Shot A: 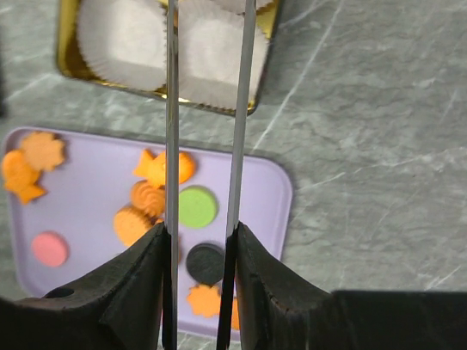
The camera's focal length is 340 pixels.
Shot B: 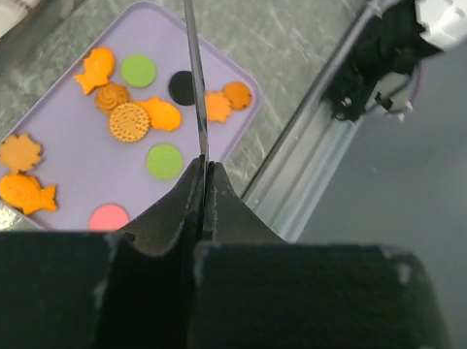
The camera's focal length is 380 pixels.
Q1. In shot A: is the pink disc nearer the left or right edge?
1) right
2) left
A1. 2

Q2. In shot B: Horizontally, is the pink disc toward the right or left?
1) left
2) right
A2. 1

